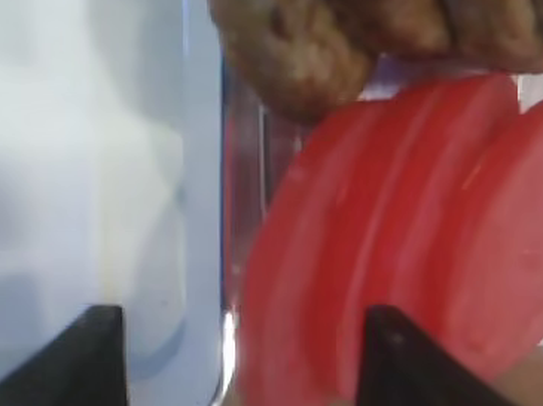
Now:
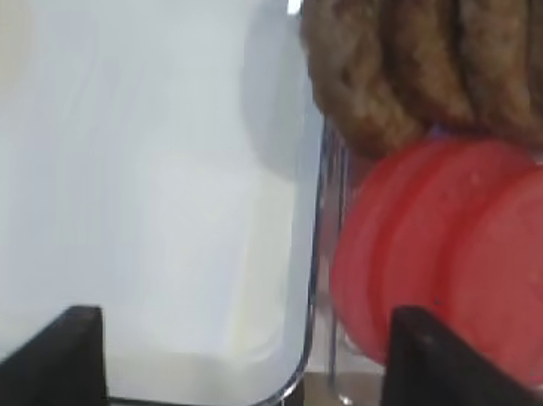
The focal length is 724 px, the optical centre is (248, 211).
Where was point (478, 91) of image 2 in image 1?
[463, 11]
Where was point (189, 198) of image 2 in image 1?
[32, 175]
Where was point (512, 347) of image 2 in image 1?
[493, 335]
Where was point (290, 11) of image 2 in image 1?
out of view
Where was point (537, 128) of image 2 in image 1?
[537, 54]
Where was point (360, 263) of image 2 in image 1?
[310, 289]
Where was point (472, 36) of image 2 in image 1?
out of view
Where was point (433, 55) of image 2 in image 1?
out of view
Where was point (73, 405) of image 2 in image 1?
on the gripper
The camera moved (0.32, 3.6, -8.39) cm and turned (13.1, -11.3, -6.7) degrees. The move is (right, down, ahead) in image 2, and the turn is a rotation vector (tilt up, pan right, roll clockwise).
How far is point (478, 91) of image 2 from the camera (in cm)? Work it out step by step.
Same point in image 1: (463, 11)
Lens distortion: small
With the camera's turn undone = (463, 11) rotated by (-13.1, 11.3, 6.7) degrees = (634, 208)
Disparity in x = 634 − 478 = 156 px
Pixels from centre = 634 − 248 = 386 px
Depth = (focal length × move right − pixels from centre × move ahead) / disparity = (724 × 0.32 − 386 × (-8.39)) / 156 = (231.68 − (-3238.54)) / 156 = 3470.22 / 156 = 22.2 cm
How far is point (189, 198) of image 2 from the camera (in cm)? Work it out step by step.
Same point in image 1: (32, 175)
Lens distortion: small
With the camera's turn undone = (32, 175) rotated by (-13.1, 11.3, 6.7) degrees = (175, 324)
Disparity in y = 324 − 198 = 126 px
Pixels from centre = 324 − 211 = 113 px
Depth = (focal length × move down − pixels from centre × move ahead) / disparity = (724 × 3.6 − 113 × (-8.39)) / 126 = (2606.4 − (-948.07)) / 126 = 3554.47 / 126 = 28.2 cm
